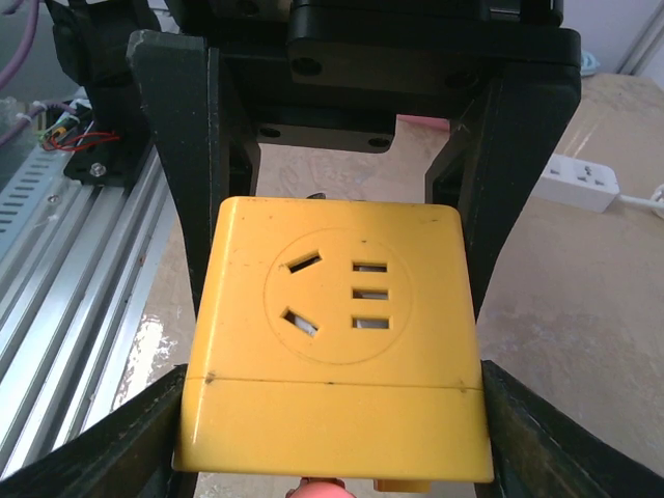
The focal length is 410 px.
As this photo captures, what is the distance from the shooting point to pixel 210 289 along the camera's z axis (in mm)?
85

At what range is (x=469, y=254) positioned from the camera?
102mm

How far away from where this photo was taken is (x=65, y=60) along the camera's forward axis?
14.62 inches

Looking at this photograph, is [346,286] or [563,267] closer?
[346,286]

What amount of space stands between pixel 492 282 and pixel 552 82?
31.7 cm

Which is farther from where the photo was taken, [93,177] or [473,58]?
[93,177]

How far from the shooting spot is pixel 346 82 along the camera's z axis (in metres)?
0.103

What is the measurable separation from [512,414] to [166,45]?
4.15 inches

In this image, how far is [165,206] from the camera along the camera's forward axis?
41.6 centimetres

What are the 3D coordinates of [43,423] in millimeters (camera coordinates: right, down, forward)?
(-197, 121, 274)

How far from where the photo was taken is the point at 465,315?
3.31 inches

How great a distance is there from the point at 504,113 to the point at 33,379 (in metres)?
0.345

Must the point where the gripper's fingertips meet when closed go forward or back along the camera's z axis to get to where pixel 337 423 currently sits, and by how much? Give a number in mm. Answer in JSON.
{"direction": "back", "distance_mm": 24}

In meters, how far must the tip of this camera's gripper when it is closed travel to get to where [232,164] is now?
0.075

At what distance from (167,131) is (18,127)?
0.471m

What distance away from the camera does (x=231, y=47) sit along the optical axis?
100 mm

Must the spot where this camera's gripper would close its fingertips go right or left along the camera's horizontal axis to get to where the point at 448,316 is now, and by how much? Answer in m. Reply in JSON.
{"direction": "right", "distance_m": 0.023}

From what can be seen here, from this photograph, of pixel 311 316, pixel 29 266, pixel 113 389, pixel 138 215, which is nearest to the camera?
pixel 311 316

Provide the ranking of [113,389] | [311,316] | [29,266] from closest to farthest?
[311,316] < [113,389] < [29,266]

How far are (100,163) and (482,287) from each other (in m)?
0.428

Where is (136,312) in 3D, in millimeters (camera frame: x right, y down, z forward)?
(-165, 55, 339)

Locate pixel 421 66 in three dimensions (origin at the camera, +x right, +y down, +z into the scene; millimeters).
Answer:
(21, -43, 96)

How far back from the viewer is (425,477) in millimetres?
69

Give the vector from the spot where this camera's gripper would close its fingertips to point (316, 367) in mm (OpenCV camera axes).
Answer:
(-4, -11, -20)

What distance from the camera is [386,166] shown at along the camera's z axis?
473 mm

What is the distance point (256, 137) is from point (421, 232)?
0.073m

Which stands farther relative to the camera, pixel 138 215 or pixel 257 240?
pixel 138 215
